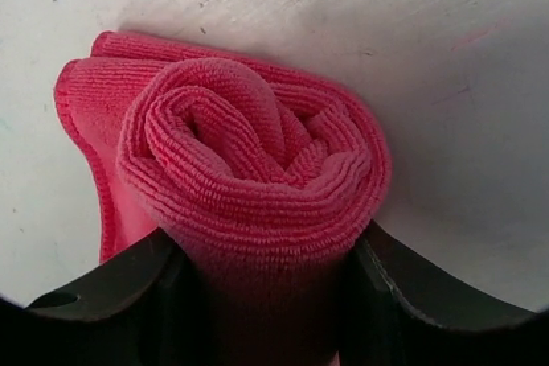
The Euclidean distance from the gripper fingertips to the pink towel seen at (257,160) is 3.3 centimeters.
